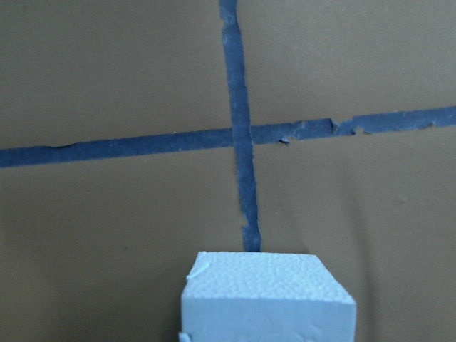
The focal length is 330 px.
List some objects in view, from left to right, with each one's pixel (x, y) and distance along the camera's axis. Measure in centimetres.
blue tape: [231, 35]; 17.0 cm
blue tape: [439, 117]; 16.9 cm

